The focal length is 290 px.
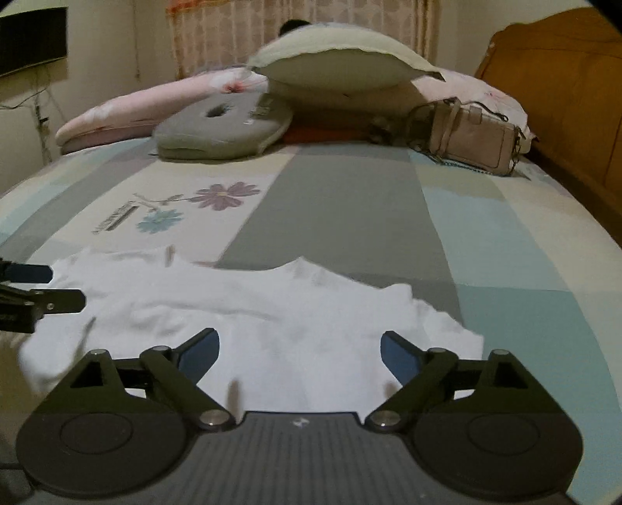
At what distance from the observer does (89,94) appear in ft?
4.728

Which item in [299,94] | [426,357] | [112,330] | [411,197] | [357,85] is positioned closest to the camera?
[426,357]

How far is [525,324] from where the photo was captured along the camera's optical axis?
212 mm

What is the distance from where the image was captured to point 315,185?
438 mm

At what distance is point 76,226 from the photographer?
37.8 cm

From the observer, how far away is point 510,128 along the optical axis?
0.470 meters

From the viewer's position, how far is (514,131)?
468 millimetres

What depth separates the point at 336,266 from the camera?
282mm

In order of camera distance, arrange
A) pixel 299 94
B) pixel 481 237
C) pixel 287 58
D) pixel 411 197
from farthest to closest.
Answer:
pixel 299 94 → pixel 287 58 → pixel 411 197 → pixel 481 237

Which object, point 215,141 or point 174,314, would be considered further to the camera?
point 215,141

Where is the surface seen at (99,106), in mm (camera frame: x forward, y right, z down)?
(829, -814, -657)

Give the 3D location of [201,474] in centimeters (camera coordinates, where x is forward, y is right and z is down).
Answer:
(3.9, -1.7, 3.6)

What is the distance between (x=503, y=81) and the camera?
84.0cm

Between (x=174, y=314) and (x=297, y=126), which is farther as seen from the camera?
(x=297, y=126)

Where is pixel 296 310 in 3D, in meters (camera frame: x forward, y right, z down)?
(0.239, -0.003, 0.036)

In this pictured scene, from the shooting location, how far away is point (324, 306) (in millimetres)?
241

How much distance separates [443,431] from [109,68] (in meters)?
2.721

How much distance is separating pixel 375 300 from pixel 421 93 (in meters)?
0.669

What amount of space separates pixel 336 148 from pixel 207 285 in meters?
0.471

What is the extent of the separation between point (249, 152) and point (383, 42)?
0.400 meters

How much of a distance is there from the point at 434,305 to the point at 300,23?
4.724 ft

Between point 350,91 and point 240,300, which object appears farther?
point 350,91

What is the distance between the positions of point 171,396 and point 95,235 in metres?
0.404
